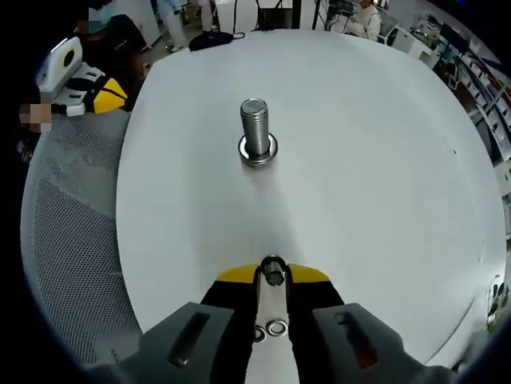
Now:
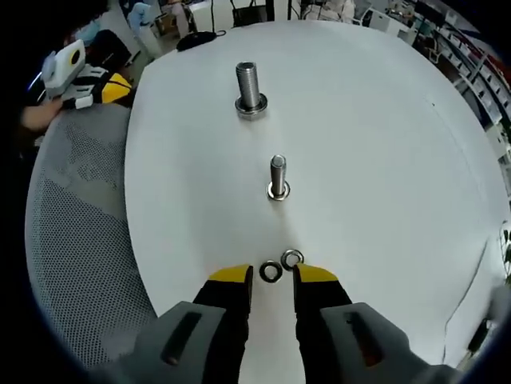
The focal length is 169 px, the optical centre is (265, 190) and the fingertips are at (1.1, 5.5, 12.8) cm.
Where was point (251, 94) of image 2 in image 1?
[259, 141]
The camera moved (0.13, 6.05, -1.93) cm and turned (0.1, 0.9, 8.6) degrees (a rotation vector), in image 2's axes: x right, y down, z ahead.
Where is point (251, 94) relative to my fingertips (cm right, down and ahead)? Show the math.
Match in image 1: (259, 141)
Lens distortion: too large to triangulate
Estimated depth ≈ 15.1 cm
Right of the camera ≈ -1.4 cm
Down from the camera ≈ -9.8 cm
From the fingertips = (right, down, depth) − fingertips = (-1.4, -9.8, 15.1) − (1.1, 5.5, 12.8) = (-2.5, -15.3, 2.3) cm
Between the fingers? no
